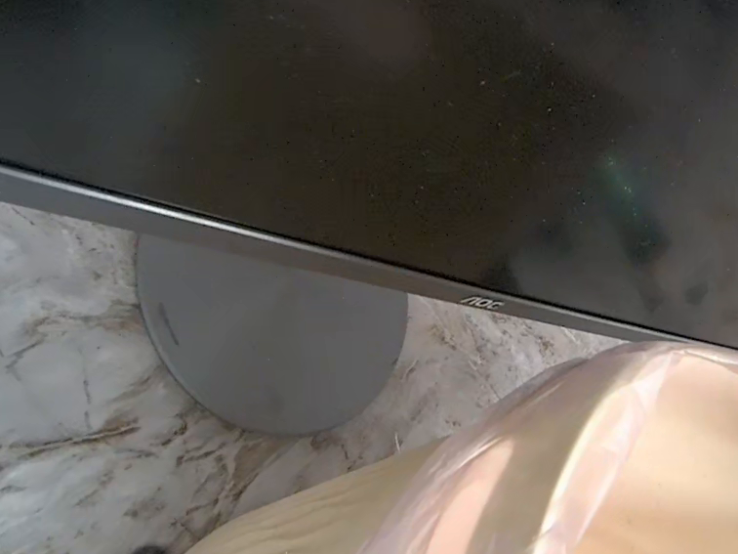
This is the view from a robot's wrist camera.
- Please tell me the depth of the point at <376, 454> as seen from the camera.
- 19.1 inches
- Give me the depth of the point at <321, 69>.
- 7.4 inches
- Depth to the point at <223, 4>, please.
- 6.6 inches
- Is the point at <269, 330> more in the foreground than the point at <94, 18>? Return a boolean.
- False
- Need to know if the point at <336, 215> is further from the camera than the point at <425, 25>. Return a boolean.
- True
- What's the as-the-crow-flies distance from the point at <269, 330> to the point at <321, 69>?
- 11.1 inches
